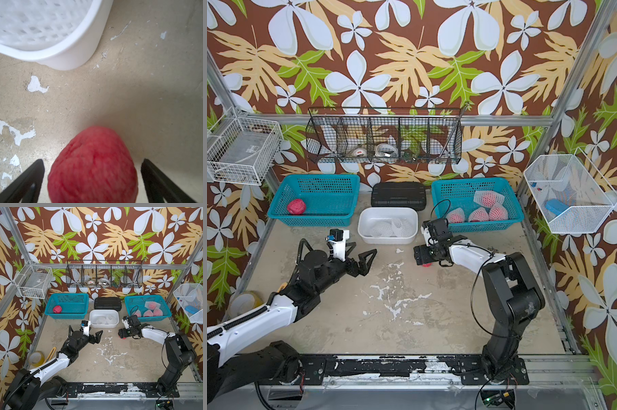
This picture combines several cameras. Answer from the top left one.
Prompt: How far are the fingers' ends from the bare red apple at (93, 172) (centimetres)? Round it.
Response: Close to 3 centimetres.

